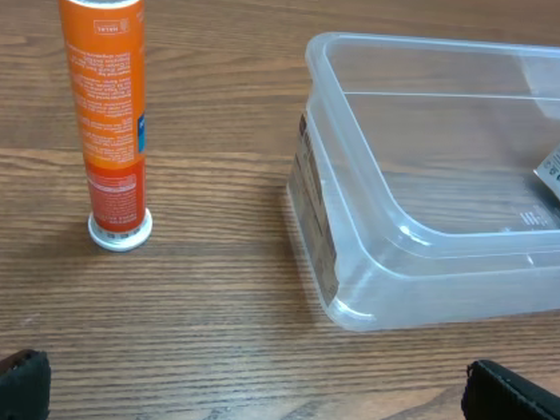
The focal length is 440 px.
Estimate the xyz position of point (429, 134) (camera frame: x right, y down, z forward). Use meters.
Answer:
(0.100, -0.051, 0.299)

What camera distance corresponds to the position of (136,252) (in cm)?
23.2

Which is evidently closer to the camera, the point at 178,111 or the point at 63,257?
the point at 63,257

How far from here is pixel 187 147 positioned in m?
0.290

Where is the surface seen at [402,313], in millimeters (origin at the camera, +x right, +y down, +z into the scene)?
(64, 54, 230)

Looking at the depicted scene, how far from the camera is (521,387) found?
3.12 inches

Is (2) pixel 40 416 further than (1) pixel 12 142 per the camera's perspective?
No

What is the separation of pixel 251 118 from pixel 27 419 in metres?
0.265

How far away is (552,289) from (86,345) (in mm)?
245

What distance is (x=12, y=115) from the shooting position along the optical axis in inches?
10.73

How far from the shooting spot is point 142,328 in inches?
8.16

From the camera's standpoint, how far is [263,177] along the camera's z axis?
0.947 ft

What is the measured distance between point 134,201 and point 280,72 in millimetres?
206

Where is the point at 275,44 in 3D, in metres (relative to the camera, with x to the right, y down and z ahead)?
(-0.004, -0.148, 0.393)

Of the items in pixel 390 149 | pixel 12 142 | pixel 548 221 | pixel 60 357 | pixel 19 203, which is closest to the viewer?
pixel 60 357

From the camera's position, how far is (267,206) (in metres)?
0.273

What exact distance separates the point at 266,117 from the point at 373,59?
0.369 ft

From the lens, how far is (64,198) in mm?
243

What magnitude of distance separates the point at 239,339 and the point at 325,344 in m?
0.045

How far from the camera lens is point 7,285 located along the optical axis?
0.204m

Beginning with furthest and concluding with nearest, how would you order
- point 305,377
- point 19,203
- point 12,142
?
1. point 12,142
2. point 19,203
3. point 305,377

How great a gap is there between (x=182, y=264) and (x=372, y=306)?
0.335ft

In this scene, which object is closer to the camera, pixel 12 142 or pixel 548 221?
pixel 12 142
